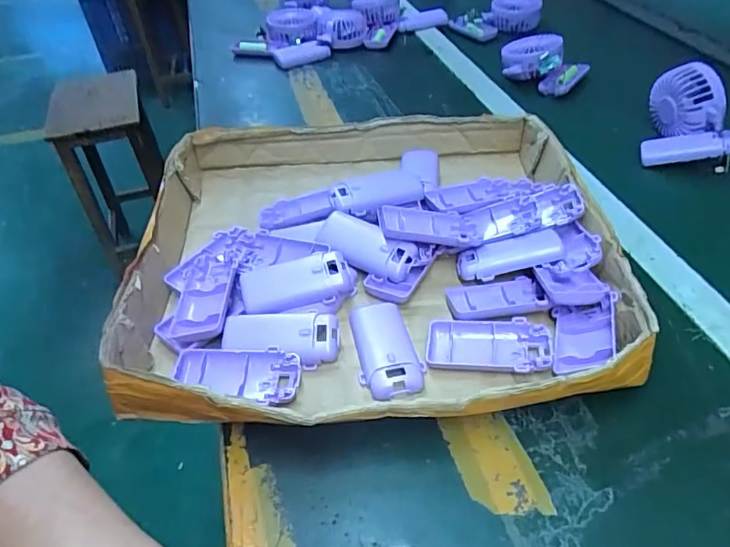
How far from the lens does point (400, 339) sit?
1.354ft

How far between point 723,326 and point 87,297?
1874mm

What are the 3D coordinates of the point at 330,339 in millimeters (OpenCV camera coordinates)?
(-28, 53, 412)

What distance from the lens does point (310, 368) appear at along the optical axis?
0.41 m

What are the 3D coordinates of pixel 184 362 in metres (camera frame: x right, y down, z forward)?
(-0.142, 0.070, 0.407)

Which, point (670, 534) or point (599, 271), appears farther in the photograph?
point (599, 271)

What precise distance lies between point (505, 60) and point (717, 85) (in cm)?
30.5

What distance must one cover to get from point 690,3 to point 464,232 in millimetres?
1392

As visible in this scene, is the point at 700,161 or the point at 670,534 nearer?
the point at 670,534

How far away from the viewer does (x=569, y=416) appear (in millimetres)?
379

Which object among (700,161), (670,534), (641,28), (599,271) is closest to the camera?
(670,534)

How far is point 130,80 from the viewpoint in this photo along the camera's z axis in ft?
4.98

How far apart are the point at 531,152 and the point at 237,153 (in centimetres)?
34.3

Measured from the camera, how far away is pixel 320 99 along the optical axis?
0.80 meters

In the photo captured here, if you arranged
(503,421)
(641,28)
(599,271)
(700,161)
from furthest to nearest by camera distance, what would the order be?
(641,28)
(700,161)
(599,271)
(503,421)

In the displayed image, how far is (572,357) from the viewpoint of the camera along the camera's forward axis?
15.07 inches

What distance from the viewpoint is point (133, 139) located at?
4.366ft

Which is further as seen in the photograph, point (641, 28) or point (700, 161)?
point (641, 28)

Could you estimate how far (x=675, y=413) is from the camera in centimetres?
37.4

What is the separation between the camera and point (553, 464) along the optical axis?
354mm

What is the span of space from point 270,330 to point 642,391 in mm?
294

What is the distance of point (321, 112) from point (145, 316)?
18.70 inches

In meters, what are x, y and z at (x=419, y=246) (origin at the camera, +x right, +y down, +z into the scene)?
(0.051, -0.025, 0.474)
